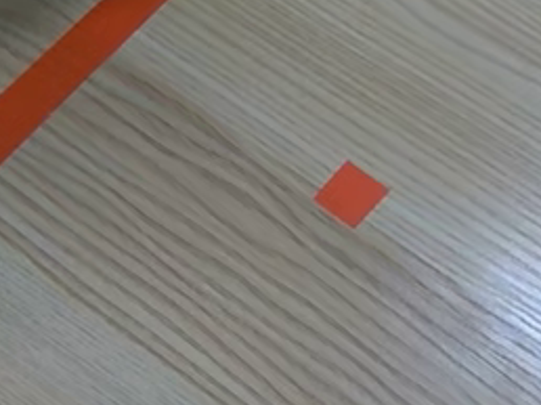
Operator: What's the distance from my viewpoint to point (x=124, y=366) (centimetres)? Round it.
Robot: 28cm.
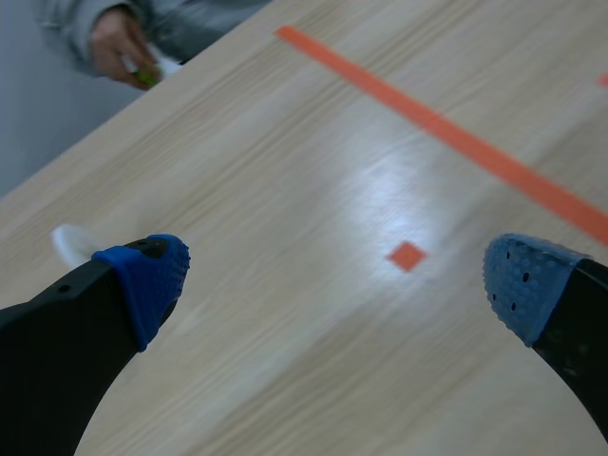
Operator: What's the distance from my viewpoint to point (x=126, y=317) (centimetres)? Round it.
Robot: 9cm.
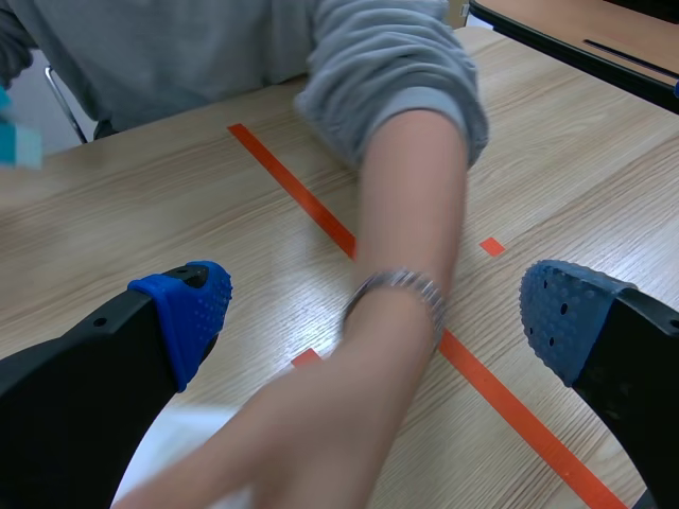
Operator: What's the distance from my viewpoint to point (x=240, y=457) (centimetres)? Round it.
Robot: 14cm.
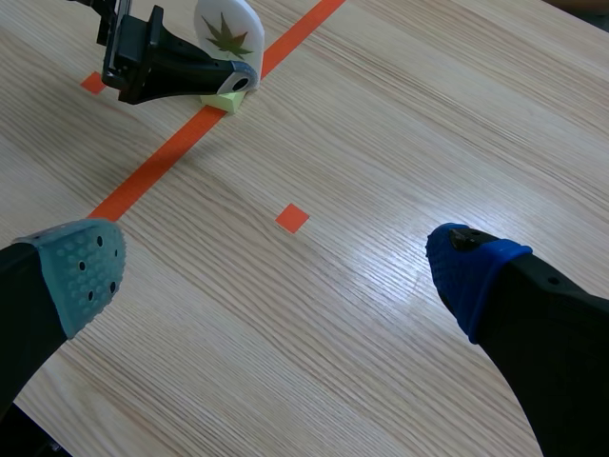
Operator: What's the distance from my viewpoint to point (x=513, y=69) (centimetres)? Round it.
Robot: 39cm.
